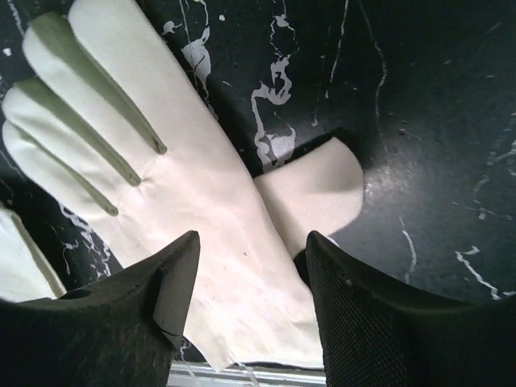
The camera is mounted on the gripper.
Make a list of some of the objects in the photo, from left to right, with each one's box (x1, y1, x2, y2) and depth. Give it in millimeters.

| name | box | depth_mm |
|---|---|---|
| white glove | [0, 203, 66, 302] | 279 |
| white glove | [3, 0, 322, 368] | 185 |

